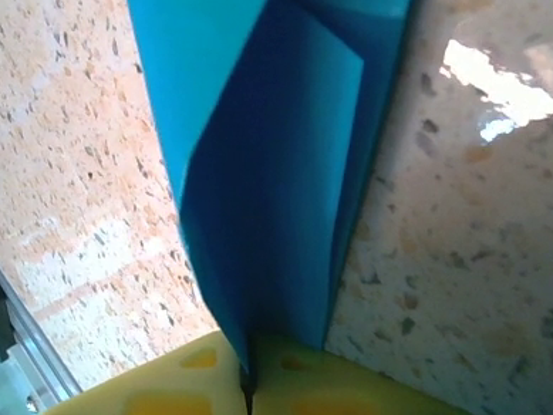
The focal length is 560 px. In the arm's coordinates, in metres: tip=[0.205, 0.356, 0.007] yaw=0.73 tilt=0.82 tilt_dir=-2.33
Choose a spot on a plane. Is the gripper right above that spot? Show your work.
Plane: pixel (255, 9)
Going straight down, the gripper lands at: (265, 352)
Offset right in the image ≈ 0.004 m
Offset up in the image ≈ 0.060 m
Image right, in the arm's axes = (cos(yaw), sin(yaw)) = (cos(0.73), sin(0.73)) = (0.745, 0.667)
Image up, in the arm's axes = (-sin(yaw), cos(yaw)) = (-0.667, 0.745)
Move = offset right × image right + offset up × image up = 0.004 × (0.745, 0.667) + 0.060 × (-0.667, 0.745) = (-0.037, 0.047) m
Target = tip + move = (0.205, 0.356) + (-0.037, 0.047) = (0.168, 0.403) m
Distance to move = √((-0.037)² + 0.047²) = 0.060 m
Lined up (within 0.02 m)? 0.060 ≥ 0.02, so no
